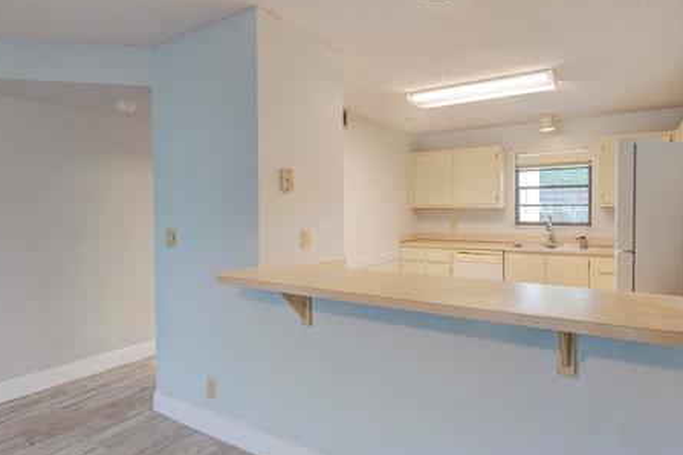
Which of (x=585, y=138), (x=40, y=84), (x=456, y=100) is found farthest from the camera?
(x=585, y=138)

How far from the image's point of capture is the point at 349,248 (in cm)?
432

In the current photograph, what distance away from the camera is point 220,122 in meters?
2.35

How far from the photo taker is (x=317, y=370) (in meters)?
2.04

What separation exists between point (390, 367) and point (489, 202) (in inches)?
136

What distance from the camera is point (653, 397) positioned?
3.81ft

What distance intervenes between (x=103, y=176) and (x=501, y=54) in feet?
10.9

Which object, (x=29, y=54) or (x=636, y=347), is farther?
(x=29, y=54)

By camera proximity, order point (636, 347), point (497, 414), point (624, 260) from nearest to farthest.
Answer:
1. point (636, 347)
2. point (497, 414)
3. point (624, 260)

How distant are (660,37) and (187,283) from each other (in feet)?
10.6

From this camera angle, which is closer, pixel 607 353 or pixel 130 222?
pixel 607 353

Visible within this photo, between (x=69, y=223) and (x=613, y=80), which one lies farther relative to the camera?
(x=69, y=223)

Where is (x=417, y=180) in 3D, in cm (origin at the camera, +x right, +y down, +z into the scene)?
(105, -63, 523)

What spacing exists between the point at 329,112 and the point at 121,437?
2.33 metres

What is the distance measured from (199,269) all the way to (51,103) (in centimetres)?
195

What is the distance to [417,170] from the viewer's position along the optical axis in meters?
5.22

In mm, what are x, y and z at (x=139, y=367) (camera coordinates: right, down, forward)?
(-1690, 1191, 3766)

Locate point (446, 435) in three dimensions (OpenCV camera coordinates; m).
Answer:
(0.44, 0.84, 1.61)

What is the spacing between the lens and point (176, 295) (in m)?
2.70

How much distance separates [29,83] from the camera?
2820mm

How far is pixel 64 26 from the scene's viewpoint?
2.50m

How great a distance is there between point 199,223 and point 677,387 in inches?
93.4

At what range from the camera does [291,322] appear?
2.12 m
